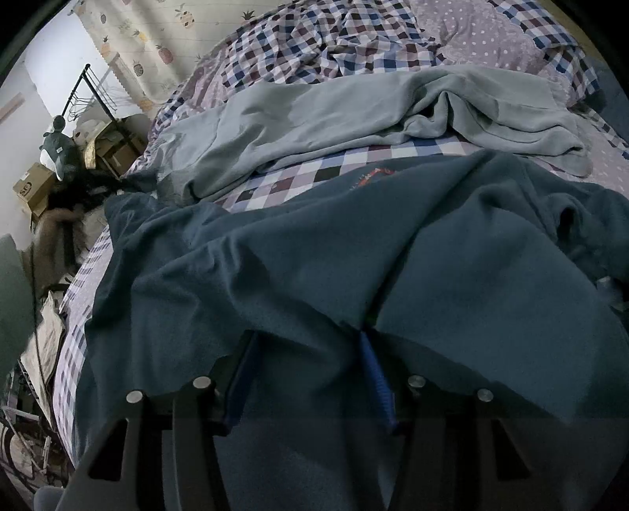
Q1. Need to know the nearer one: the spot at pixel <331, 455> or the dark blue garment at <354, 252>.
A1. the spot at pixel <331, 455>

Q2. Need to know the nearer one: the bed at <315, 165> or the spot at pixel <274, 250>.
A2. the spot at pixel <274, 250>

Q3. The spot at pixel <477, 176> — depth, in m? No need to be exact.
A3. 0.11m

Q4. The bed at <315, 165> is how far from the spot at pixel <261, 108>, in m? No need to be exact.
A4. 0.20m

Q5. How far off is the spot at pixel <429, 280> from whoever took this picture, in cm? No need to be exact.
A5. 10cm

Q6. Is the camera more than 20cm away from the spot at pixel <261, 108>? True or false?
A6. true

